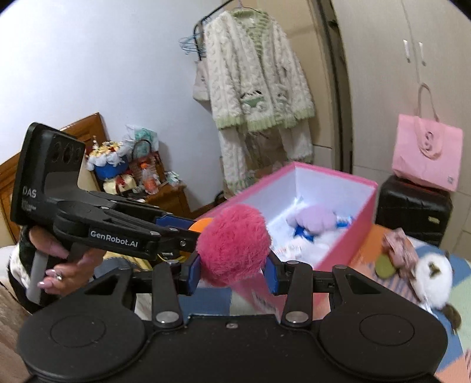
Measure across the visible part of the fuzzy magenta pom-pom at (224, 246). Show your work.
Real span ≈ 4.3 cm
Edge pixels: (200, 255), (267, 232)
Apparent span = √((267 - 200)² + (255 - 232)²) = 71 px
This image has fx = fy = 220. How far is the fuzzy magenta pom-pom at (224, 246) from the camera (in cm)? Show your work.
Depth = focal length · real span / apparent span = 220 · 4.3 / 71 = 13.3 cm
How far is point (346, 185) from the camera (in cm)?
40.0
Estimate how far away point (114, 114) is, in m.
1.164
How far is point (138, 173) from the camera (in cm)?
120.2
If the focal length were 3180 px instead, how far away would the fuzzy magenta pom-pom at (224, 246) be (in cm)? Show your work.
Depth = focal length · real span / apparent span = 3180 · 4.3 / 71 = 192.6 cm
